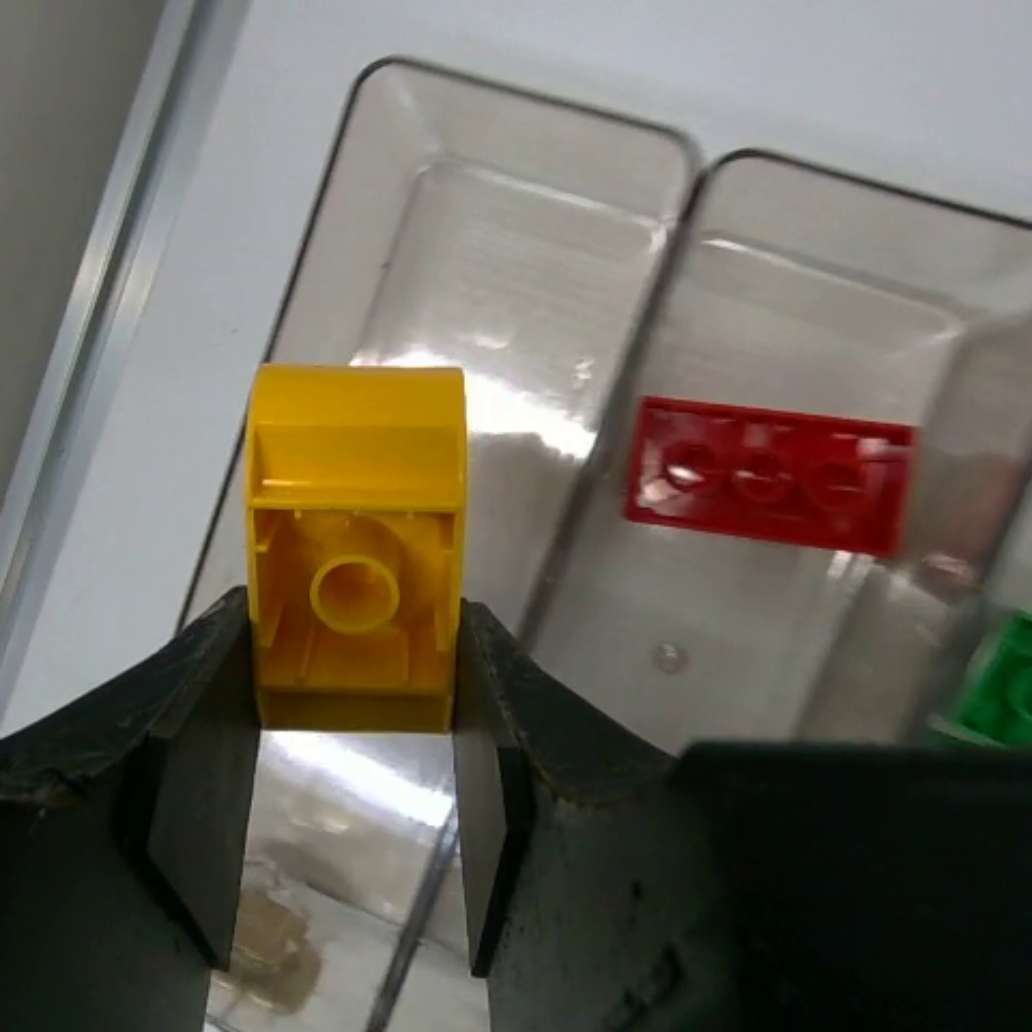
If the camera had to dodge the yellow lego at (355, 474), which way should it dodge, right or left?
Answer:
right
Is the yellow lego at (355, 474)'s pixel column index in the image lower than the green lego at (1024, 693)'s?
Answer:
yes
With two side-by-side cameras at this spot, which would have the smaller pixel offset between views: the yellow lego at (355, 474) or the green lego at (1024, 693)?
Answer:
the green lego
Does the yellow lego at (355, 474) miss out on being the less distant of it and the green lego at (1024, 693) from the lens?
Answer:
no
If a gradient fades the image to black at its top edge, which of the yellow lego at (355, 474) or the green lego at (1024, 693) would be dimmed more?
Answer:
the yellow lego
